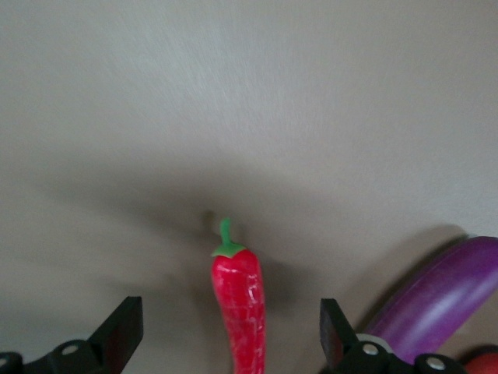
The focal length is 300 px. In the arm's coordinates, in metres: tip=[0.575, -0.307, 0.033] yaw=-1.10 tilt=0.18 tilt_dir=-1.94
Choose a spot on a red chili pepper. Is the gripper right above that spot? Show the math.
Red chili pepper: at (236, 270)
Where the gripper would land: (230, 287)
Gap right in the image ≈ 0.004 m
Gap up in the image ≈ 0.009 m
Image right, in the arm's axes = (cos(yaw), sin(yaw)) = (cos(-1.10), sin(-1.10)) = (0.454, -0.891)
Image up, in the arm's axes = (-sin(yaw), cos(yaw)) = (0.891, 0.454)
Move = gap right × image right + gap up × image up = 0.004 × (0.454, -0.891) + 0.009 × (0.891, 0.454) = (0.010, 0.001) m
New position = tip + move = (0.575, -0.307) + (0.010, 0.001) = (0.585, -0.306) m
Length of the move = √(0.010² + 0.001²) = 0.010 m
Lined up (within 0.02 m)? 0.010 < 0.02, so yes
